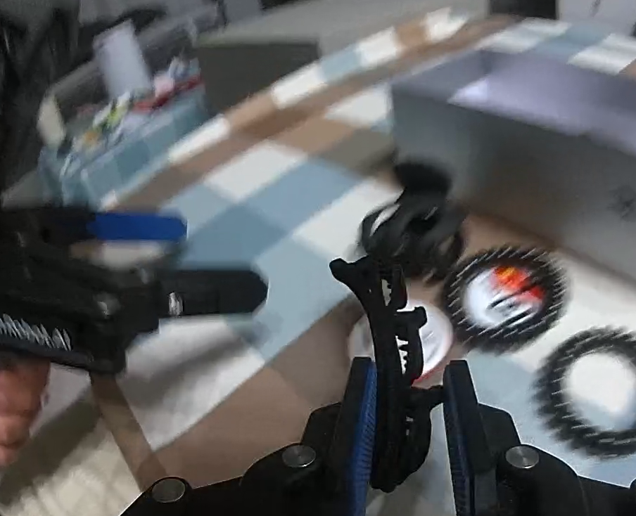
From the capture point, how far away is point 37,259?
0.130 metres

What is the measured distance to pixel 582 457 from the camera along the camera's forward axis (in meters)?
0.112

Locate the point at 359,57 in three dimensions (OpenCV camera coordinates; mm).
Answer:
(41, -237, 474)

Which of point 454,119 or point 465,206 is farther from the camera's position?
point 465,206

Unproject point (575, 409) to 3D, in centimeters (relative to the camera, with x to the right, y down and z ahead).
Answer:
(8.7, 5.4, 12.5)

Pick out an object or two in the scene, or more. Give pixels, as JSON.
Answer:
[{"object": "coiled hair ties", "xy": [604, 391]}]

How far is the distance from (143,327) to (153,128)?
0.798 meters

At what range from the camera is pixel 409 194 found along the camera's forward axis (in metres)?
0.196

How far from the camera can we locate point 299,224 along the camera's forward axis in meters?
0.253

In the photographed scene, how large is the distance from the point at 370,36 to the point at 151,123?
21.08 inches

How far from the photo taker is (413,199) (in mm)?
191

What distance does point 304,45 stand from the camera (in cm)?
47.5

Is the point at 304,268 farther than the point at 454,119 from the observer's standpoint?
Yes

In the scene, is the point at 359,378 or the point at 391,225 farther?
the point at 391,225

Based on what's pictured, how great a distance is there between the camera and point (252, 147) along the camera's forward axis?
1.176 ft

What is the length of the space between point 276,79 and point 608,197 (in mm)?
503

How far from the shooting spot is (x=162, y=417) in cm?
17.2

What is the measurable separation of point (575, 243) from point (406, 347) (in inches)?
4.02
